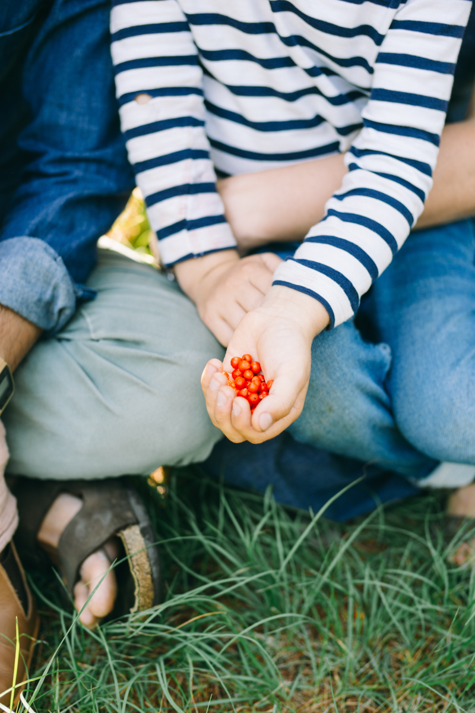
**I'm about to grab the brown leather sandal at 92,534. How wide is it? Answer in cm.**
about 9.4 cm

